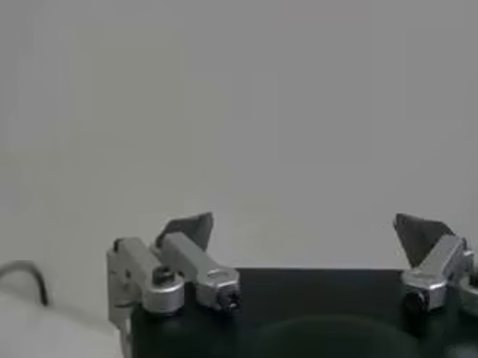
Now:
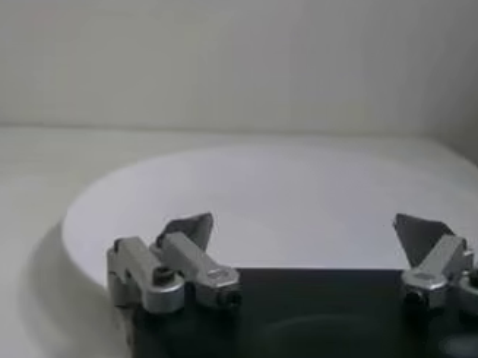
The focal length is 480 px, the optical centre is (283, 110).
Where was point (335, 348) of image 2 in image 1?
on the gripper
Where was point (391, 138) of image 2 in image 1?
out of view
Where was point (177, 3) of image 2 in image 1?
[288, 237]
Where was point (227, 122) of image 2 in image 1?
out of view
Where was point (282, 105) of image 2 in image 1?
out of view
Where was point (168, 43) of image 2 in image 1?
hidden
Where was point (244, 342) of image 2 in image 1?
on the gripper
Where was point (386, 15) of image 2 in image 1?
out of view
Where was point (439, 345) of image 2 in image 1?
on the gripper
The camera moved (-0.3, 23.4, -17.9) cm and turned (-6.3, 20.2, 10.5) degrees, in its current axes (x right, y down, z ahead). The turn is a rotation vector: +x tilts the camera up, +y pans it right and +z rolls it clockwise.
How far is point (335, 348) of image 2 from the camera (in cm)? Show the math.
Same point in image 1: it moves with the camera, so can't triangulate
Estimated depth ~ 12.8 cm
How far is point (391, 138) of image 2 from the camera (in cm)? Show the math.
Same point in image 1: out of view, so can't triangulate
Estimated depth ~ 71.4 cm
